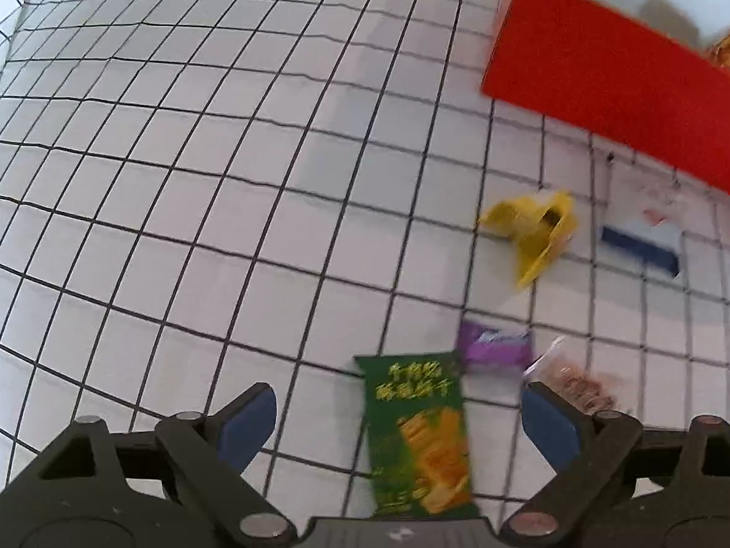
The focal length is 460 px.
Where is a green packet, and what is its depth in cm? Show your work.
Position in the image: (419, 442)
Edge pixels: (366, 444), (466, 431)
Apparent size = √((466 − 366)² + (444 − 431)²) = 101 px
Physical size ≈ 4.7 cm
Distance = focal length × physical size / apparent size = 460 × 4.7 / 101 = 21.4 cm
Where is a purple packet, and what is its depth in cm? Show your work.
Position in the image: (493, 346)
Edge pixels: (456, 343), (534, 357)
Apparent size = √((534 − 456)² + (357 − 343)²) = 79 px
Physical size ≈ 4.2 cm
Distance = focal length × physical size / apparent size = 460 × 4.2 / 79 = 24.5 cm
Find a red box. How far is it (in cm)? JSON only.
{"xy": [638, 97], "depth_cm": 25.8}
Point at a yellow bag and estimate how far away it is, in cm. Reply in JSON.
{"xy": [536, 230], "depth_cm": 23.0}
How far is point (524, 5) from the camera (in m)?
0.227
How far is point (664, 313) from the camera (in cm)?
25.8
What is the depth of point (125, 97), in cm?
27.7
